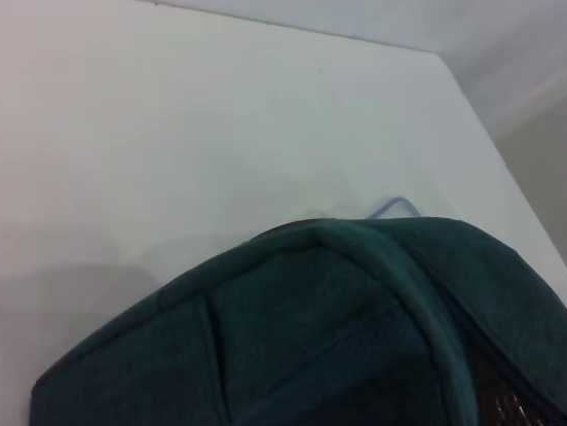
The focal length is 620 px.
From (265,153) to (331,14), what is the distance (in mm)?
196

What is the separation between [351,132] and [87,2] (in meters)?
0.27

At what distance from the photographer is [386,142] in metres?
0.63

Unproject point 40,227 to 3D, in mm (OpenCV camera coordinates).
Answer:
(-123, 8, 321)

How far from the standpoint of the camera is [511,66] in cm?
104.1

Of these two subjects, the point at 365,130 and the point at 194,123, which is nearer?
the point at 194,123

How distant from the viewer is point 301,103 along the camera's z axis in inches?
21.70

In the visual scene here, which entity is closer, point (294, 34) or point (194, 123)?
point (194, 123)

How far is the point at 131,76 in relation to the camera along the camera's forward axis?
16.56 inches

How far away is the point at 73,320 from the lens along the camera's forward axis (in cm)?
30.8

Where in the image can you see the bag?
(308, 358)

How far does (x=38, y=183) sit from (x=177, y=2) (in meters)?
0.21

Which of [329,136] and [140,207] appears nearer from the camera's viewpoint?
[140,207]

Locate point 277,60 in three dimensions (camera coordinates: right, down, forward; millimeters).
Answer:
(-5, -135, 554)

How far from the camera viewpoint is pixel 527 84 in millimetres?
1220

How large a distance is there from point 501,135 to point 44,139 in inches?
56.24

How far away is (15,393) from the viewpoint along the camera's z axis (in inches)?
10.78

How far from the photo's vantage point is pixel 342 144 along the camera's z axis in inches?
22.41
